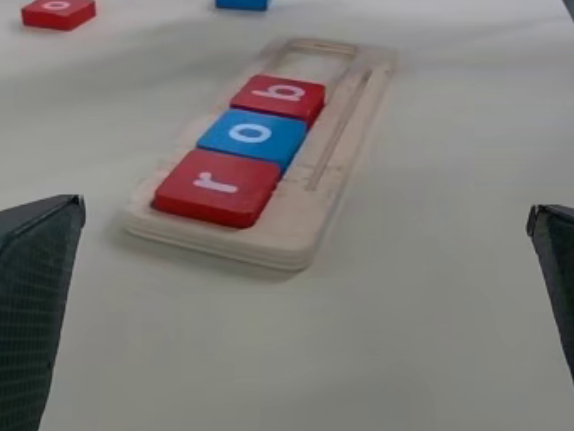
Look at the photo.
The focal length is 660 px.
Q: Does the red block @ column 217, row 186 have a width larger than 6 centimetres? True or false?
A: False.
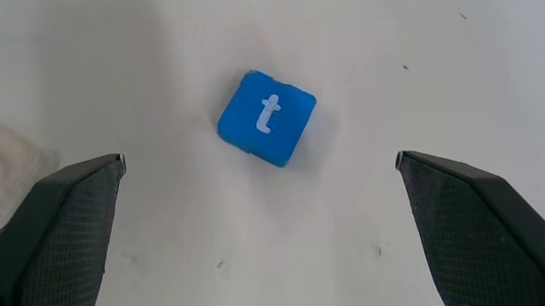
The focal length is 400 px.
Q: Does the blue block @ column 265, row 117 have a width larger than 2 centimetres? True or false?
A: True.
